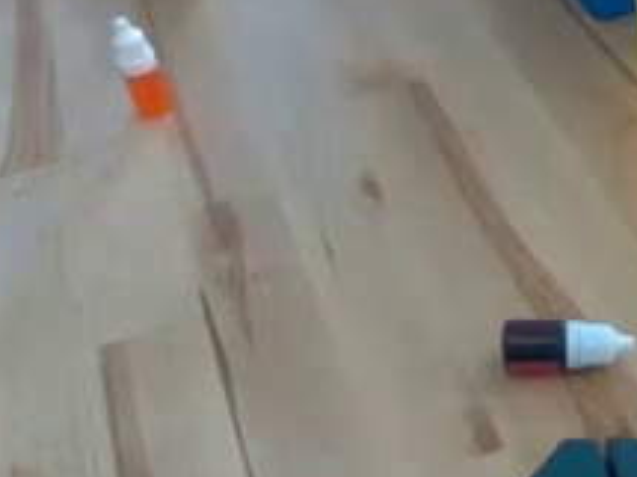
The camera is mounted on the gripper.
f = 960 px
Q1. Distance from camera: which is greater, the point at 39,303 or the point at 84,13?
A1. point at 84,13

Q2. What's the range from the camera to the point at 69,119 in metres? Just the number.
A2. 0.526

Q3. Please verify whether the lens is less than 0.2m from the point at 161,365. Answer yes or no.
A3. No.

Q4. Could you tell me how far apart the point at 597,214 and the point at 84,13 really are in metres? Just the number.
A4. 0.336

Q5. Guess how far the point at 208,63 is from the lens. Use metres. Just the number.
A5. 0.541

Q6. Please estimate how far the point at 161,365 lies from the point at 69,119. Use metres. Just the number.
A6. 0.181

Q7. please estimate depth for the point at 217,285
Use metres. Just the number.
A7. 0.421

